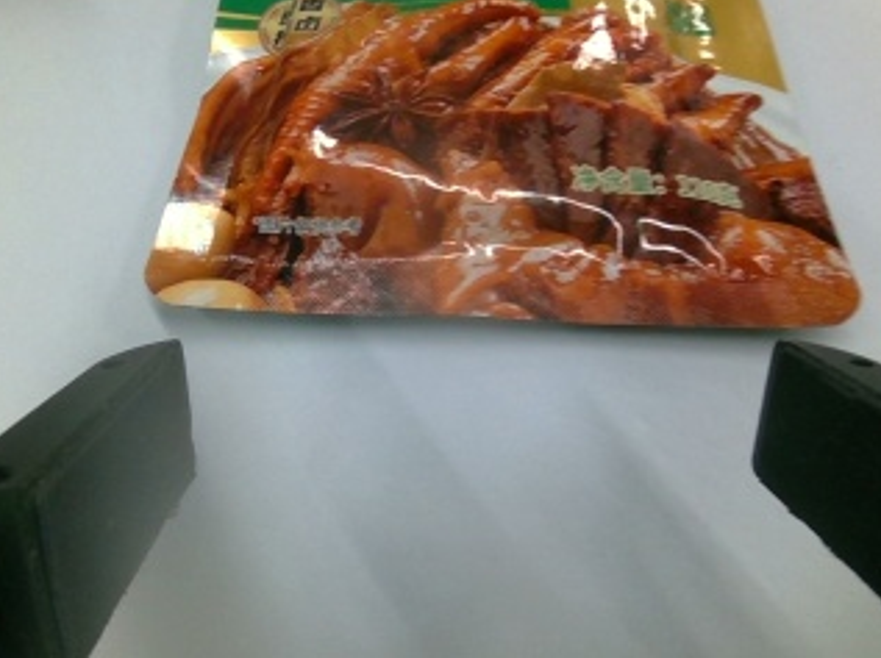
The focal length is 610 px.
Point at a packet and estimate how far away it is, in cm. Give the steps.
Position in the image: (496, 154)
Edges: (184, 159), (807, 159)
Size in the image = 807 - 184 = 623 px
True size ≈ 16.0 cm
Depth = focal length * true size / size in the image = 610 * 16.0 / 623 = 15.7 cm
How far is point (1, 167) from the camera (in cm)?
16.6
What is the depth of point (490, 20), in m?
0.169
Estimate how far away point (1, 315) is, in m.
0.145
